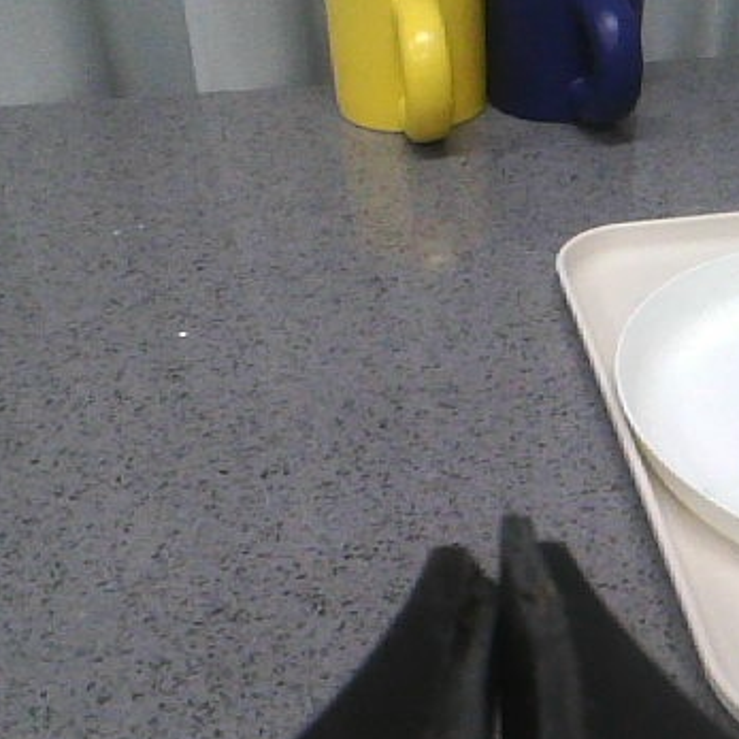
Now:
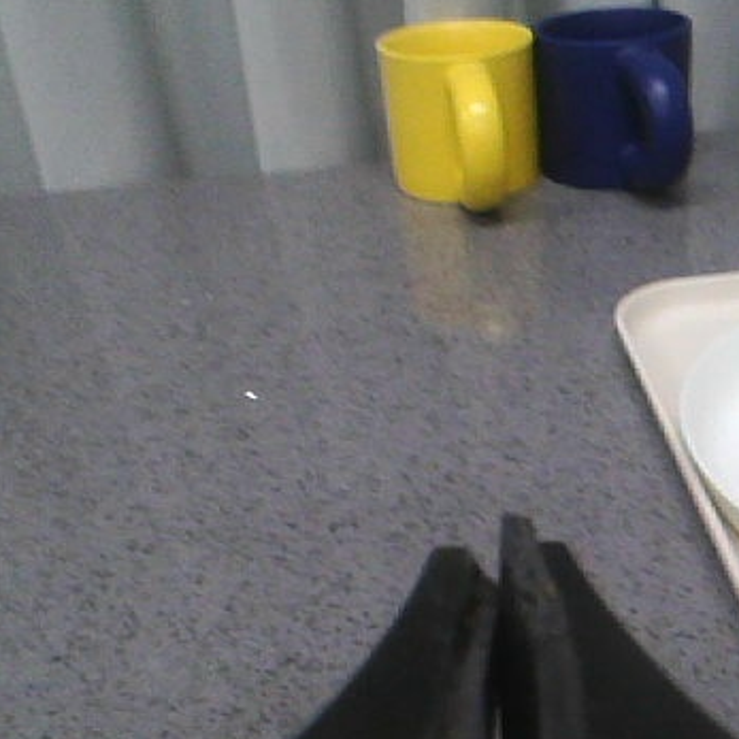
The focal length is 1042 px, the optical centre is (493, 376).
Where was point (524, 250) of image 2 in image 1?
[467, 184]
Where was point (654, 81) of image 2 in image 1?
[606, 15]
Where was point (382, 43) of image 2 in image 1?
out of view
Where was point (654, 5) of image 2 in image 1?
out of view
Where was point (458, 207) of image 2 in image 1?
[402, 137]
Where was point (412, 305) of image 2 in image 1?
[350, 241]
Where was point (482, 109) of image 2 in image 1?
[428, 38]
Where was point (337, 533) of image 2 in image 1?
[268, 480]
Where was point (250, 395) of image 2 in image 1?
[182, 333]
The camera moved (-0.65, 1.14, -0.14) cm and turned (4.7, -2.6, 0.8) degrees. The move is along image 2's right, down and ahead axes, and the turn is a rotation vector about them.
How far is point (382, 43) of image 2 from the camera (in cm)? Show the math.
Match in image 1: out of view, so can't triangulate
Estimated depth ≈ 59.1 cm
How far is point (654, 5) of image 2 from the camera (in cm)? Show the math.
Match in image 1: out of view, so can't triangulate
Estimated depth ≈ 62.6 cm
